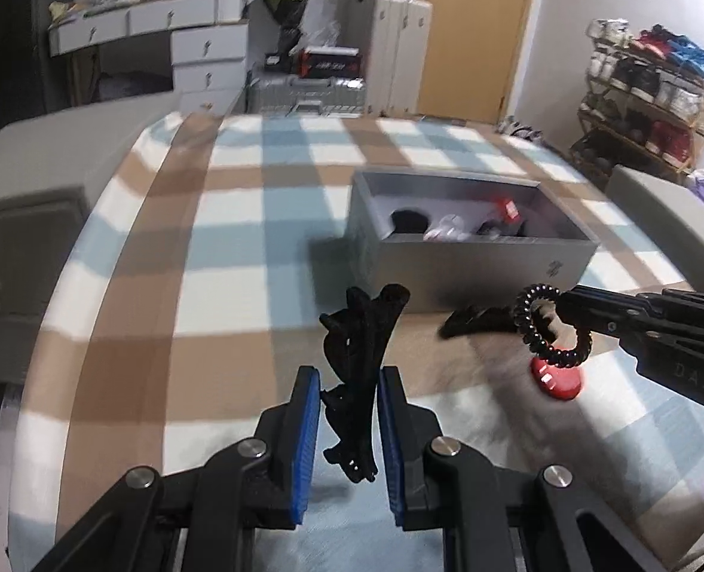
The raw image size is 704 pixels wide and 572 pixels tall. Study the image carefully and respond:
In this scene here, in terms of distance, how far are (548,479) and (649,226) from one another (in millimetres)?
616

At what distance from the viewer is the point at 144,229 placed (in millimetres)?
295

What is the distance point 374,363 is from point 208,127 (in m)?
0.488

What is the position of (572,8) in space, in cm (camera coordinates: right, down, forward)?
(136.7, -171.0, 146.5)

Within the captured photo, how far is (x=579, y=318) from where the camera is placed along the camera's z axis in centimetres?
17.0

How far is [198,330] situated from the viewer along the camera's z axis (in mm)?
220

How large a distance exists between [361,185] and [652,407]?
0.284 m

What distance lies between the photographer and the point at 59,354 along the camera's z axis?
0.583 ft

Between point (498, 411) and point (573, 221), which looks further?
point (573, 221)

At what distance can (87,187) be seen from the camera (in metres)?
0.269

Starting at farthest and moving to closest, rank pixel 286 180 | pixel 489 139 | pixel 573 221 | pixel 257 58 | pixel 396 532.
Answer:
pixel 257 58, pixel 489 139, pixel 286 180, pixel 573 221, pixel 396 532

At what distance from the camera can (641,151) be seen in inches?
44.46

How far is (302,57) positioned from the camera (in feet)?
4.047

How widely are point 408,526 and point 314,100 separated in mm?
1516

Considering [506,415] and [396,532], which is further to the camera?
[506,415]

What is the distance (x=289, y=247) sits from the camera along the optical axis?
29.5 cm

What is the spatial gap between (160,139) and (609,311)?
509 mm

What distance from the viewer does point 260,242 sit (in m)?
0.295

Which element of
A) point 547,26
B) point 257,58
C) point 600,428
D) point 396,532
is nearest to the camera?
point 396,532

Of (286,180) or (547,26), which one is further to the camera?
(547,26)

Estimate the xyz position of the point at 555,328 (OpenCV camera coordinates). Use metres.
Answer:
(0.161, 0.033, 0.258)

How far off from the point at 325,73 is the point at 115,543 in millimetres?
1545

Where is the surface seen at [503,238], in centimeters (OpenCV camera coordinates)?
(9.7, -3.0, 22.1)
